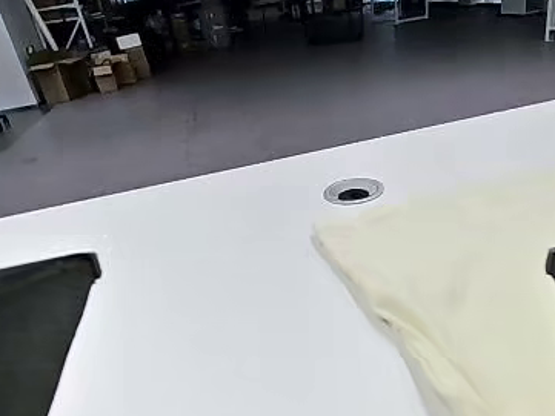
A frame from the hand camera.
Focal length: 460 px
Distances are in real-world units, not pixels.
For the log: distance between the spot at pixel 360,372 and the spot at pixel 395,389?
2.5 centimeters
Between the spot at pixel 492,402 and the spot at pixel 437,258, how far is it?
15.4 centimeters
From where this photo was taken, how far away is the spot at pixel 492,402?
21.5 centimeters
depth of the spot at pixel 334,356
27.9 centimeters
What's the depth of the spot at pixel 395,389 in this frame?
24.2 centimeters
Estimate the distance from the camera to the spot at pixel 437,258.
35.6 centimeters
